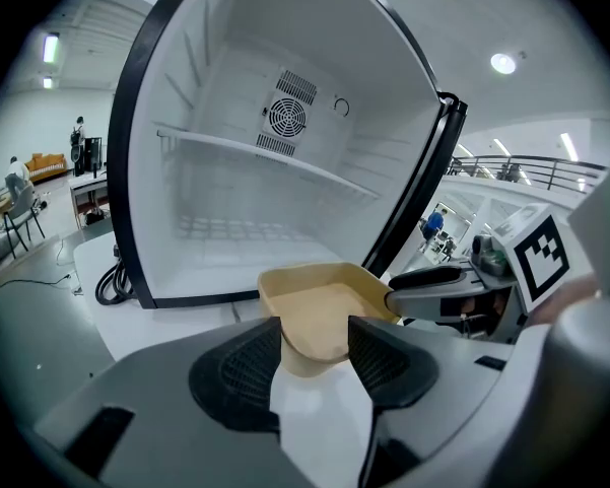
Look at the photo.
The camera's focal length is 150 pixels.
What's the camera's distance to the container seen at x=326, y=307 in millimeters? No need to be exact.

151

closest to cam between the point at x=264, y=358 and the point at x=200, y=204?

point at x=264, y=358

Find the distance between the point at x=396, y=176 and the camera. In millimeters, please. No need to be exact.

257

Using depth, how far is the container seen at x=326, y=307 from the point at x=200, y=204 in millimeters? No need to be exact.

310

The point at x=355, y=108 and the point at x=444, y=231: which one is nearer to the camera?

point at x=355, y=108

